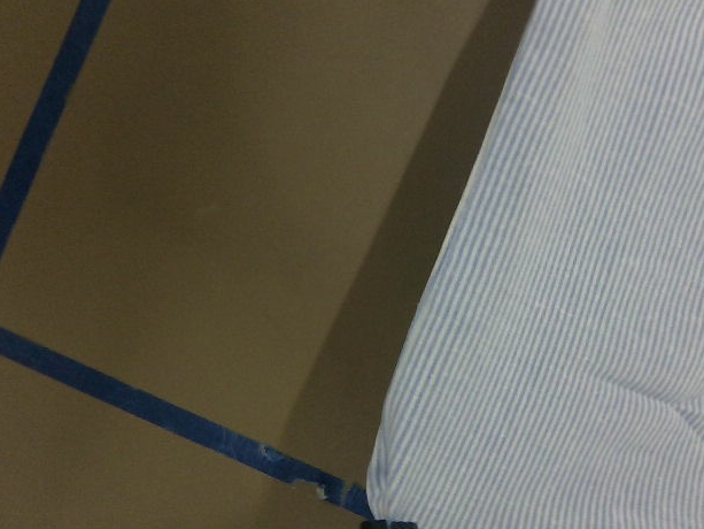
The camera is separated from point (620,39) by 18.5 cm.
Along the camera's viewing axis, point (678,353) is 18.8 cm out.
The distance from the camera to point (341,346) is 19.3 cm.
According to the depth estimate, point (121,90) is 18.7 cm from the camera.
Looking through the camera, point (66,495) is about 19.4 cm away.
